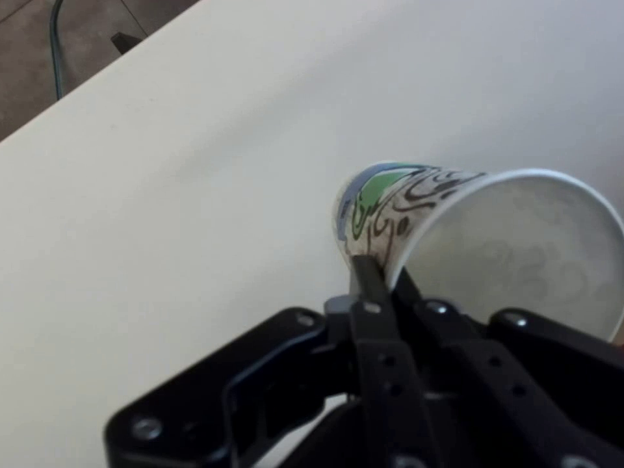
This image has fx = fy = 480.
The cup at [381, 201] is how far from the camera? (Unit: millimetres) 200 mm
